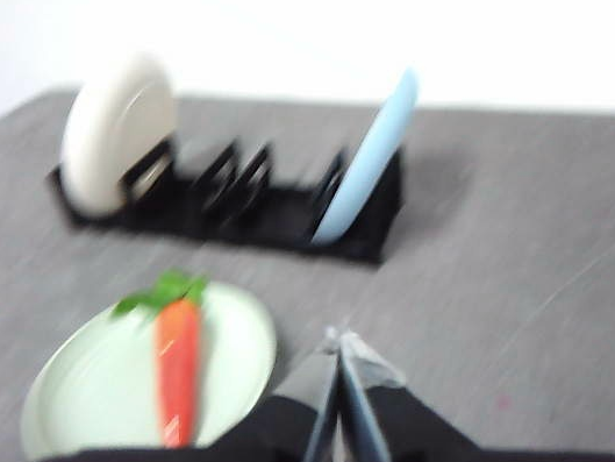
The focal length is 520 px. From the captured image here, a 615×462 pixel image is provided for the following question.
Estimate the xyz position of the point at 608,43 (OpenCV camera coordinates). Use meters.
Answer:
(0.405, -0.252, 0.691)

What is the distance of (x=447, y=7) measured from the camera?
73.4cm

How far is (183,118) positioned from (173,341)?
0.54m

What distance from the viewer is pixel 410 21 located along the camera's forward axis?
0.76 m

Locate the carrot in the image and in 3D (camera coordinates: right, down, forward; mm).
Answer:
(178,363), at (-106, 109, 437)

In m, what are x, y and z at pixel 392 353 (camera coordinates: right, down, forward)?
(0.074, 0.107, 0.453)

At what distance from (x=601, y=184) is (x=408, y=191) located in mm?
226

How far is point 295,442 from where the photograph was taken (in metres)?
0.08

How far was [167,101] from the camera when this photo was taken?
0.64 meters

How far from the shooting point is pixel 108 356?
49.5 cm

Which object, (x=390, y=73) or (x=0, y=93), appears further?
(x=0, y=93)

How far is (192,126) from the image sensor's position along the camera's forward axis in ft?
2.85

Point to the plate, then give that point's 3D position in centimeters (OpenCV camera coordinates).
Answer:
(99, 385), at (-18.1, 13.6, 46.9)

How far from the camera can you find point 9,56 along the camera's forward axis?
1.05 meters

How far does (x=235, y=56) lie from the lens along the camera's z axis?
89.4 centimetres

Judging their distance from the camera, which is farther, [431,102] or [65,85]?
[65,85]

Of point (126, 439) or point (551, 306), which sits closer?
point (126, 439)

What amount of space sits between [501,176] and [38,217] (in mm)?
593

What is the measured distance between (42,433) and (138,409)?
0.07 meters
